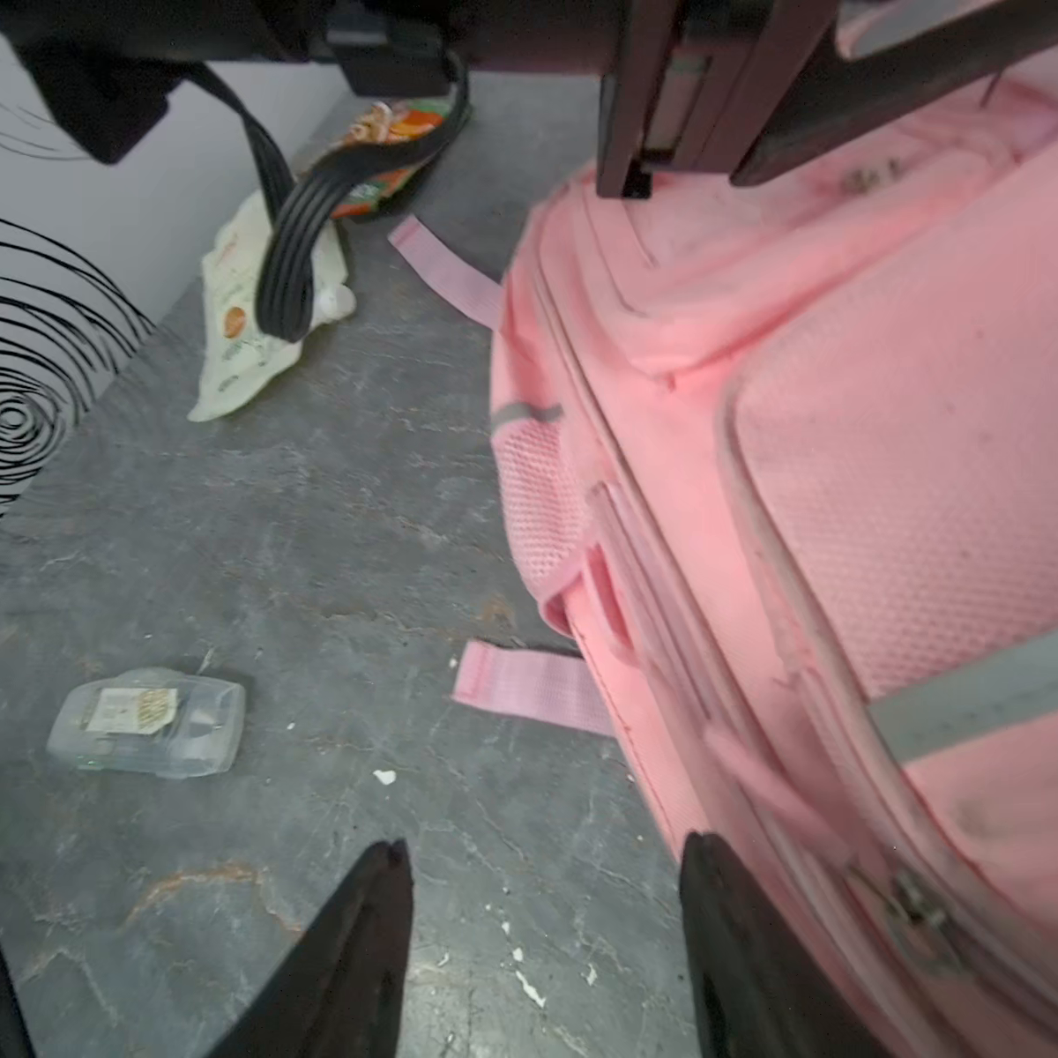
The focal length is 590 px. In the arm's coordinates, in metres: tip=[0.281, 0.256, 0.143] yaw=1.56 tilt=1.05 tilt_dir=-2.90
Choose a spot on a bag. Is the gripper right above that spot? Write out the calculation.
Bag: pixel (952, 424)
Spot straight below the gripper: (696, 876)
Gap right in the image ≈ 0.083 m
Gap up in the image ≈ 0.072 m
Image right, in the arm's axes = (cos(yaw), sin(yaw)) = (cos(1.56), sin(1.56)) = (0.011, 1.000)
Image up, in the arm's axes = (-sin(yaw), cos(yaw)) = (-1.000, 0.011)
Move = gap right × image right + gap up × image up = 0.083 × (0.011, 1.000) + 0.072 × (-1.000, 0.011) = (-0.071, 0.084) m
Goal = tip + move = (0.281, 0.256) + (-0.071, 0.084) = (0.210, 0.340) m
Length of the move = √((-0.071)² + 0.084²) = 0.110 m
Lined up (within 0.02 m)? 0.110 ≥ 0.02, so no
